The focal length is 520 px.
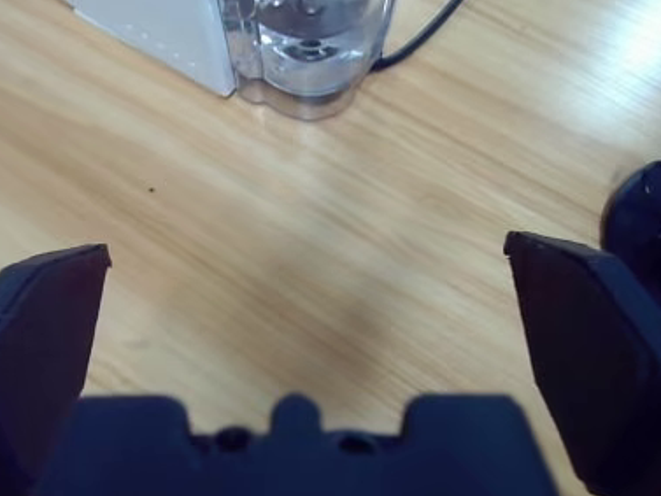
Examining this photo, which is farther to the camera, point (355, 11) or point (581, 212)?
point (581, 212)

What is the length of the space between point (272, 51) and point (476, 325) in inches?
7.12

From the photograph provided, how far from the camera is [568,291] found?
0.10 metres

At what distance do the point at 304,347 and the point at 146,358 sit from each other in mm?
85

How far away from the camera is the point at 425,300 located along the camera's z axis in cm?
29.0

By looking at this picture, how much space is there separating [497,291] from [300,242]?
11.2 centimetres

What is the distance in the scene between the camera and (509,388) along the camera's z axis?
277 millimetres

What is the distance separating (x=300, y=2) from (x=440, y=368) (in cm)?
19.2

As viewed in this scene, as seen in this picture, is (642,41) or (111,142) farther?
(642,41)

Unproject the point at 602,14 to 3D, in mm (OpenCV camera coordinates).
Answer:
(176, -151, 358)

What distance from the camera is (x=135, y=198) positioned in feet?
0.99

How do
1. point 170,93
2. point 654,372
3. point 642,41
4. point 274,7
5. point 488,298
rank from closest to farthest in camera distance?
point 654,372 < point 274,7 < point 488,298 < point 170,93 < point 642,41

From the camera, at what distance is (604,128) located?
33.1cm

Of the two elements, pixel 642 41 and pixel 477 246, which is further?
pixel 642 41

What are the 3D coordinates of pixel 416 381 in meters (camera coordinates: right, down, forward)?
(0.045, 0.071, 0.276)

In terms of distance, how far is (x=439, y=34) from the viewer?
0.35 m

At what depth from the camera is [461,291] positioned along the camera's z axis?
29.3 centimetres

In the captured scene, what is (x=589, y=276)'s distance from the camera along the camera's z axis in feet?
0.30

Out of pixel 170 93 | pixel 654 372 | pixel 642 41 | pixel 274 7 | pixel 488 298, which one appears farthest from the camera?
pixel 642 41

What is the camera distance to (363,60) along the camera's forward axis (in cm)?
29.9

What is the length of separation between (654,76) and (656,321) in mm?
326

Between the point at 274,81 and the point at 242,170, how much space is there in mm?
54

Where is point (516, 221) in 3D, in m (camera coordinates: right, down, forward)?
(0.106, -0.015, 0.309)
